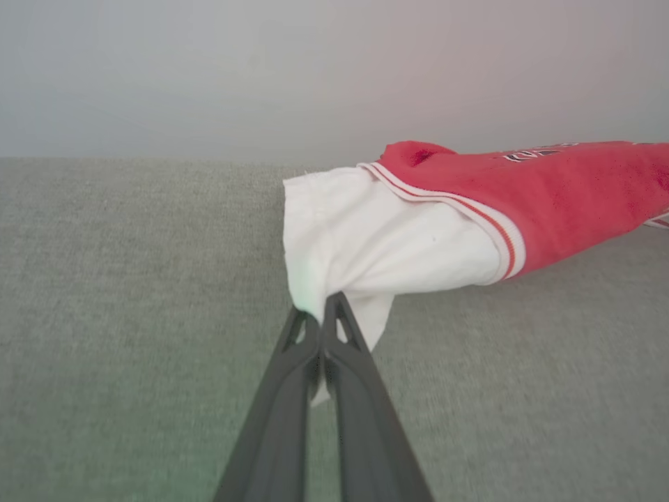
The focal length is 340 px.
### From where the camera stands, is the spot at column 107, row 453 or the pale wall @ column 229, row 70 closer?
Going with the spot at column 107, row 453.

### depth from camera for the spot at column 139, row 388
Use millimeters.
About 134mm.

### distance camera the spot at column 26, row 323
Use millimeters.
140mm.

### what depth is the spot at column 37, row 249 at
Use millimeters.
Around 157mm.

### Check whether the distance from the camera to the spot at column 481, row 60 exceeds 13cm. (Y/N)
Y

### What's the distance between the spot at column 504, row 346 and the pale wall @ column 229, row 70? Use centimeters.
Just about 26.4cm.

